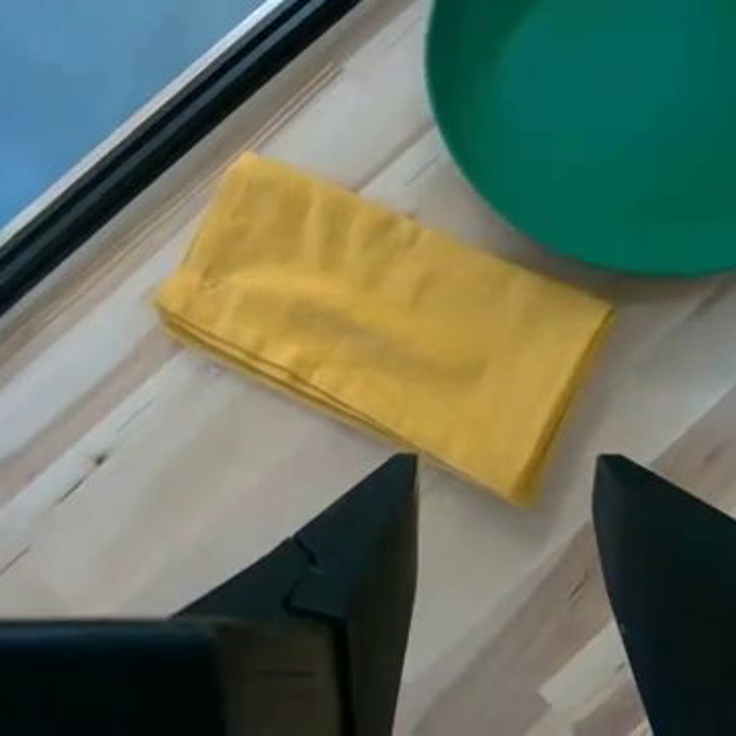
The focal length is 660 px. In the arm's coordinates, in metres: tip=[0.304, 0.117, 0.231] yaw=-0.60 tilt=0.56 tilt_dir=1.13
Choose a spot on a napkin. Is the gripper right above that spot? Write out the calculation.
Napkin: pixel (389, 352)
Where the gripper would land: (528, 505)
Offset right in the picture: about -0.071 m
Offset up in the picture: about 0.080 m
Picture right, in the arm's axes = (cos(yaw), sin(yaw)) = (cos(-0.60), sin(-0.60)) = (0.825, -0.565)
Picture up, in the arm's axes = (-sin(yaw), cos(yaw)) = (0.565, 0.825)
Move = offset right * picture right + offset up * picture up = -0.071 * (0.825, -0.565) + 0.080 * (0.565, 0.825) = (-0.013, 0.106) m
New position = tip + move = (0.304, 0.117) + (-0.013, 0.106) = (0.291, 0.223) m
Distance to move = sqrt((-0.013)^2 + 0.106^2) = 0.107 m
Lined up (within 0.02 m)? 0.107 >= 0.02, so no
